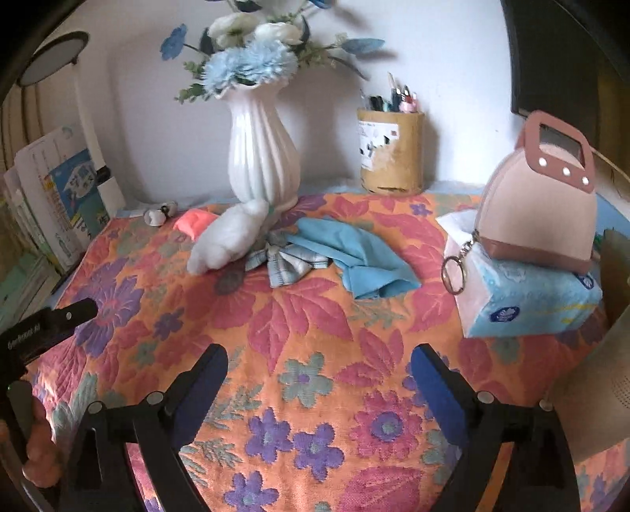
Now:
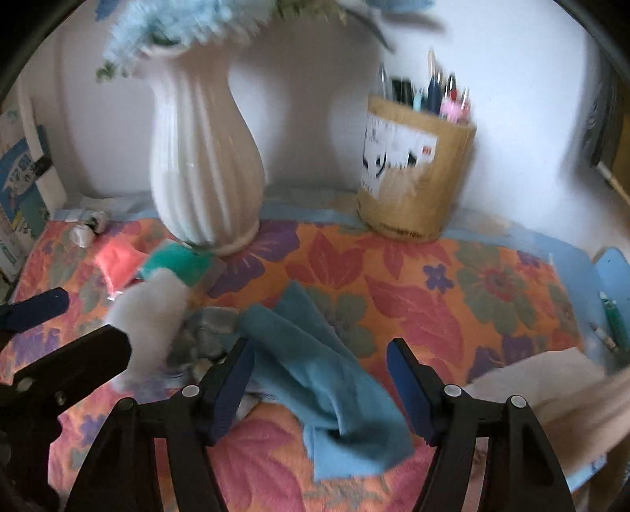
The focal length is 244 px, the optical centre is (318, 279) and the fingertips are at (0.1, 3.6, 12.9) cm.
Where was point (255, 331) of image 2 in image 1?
[305, 228]
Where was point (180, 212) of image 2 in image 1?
[253, 182]
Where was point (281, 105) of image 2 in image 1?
[302, 126]
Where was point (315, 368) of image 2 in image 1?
[345, 232]
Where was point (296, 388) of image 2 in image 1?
[334, 249]
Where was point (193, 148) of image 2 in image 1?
[261, 144]
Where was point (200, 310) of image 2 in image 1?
[268, 233]
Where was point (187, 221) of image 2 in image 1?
[257, 188]
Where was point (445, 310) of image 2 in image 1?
[428, 224]
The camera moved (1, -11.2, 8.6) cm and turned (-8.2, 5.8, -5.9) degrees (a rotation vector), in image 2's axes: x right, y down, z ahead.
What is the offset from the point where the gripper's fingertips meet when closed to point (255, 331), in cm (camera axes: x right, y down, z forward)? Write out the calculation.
In image 1: (305, 228)
Lens distortion: small
Corrected for the turn = (305, 228) rotated by (8.2, -5.8, 5.9) degrees = (286, 187)
Parallax in y = 187 - 331 = -144 px
Pixels from centre = 187 - 279 = -92 px
Depth = (focal length * move down - pixels from centre * move ahead) / parallax = (244 * (-11.2) - (-92) * 8.6) / (-144) = (-2732.8 - (-791.2)) / (-144) = -1941.6 / (-144) = 13.5 cm
Right of the camera ~ -3.6 cm
Down from the camera ~ 3.0 cm
Offset = (right, down, depth) - fingertips = (-3.6, 3.0, 13.5) - (0.1, 3.6, 12.9) = (-3.7, -0.6, 0.6) cm
Between the fingers? maybe
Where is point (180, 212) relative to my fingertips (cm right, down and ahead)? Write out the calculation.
In image 1: (253, 182)
Lens distortion: too large to triangulate
Estimated depth ~ 14.5 cm
Right of the camera ~ -9.5 cm
Down from the camera ~ -4.6 cm
Offset = (right, down, depth) - fingertips = (-9.5, -4.6, 14.5) - (0.1, 3.6, 12.9) = (-9.6, -8.2, 1.6) cm
Between the fingers? no
